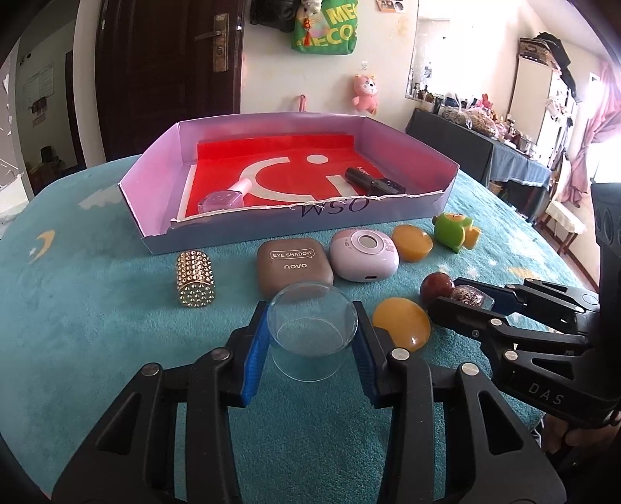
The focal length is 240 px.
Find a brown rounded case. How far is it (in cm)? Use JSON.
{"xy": [287, 261], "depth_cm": 15.4}
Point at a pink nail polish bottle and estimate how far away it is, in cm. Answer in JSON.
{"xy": [231, 198], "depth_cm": 19.7}
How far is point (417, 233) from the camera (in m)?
0.194
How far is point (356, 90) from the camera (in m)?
1.106
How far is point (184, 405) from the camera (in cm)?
8.5
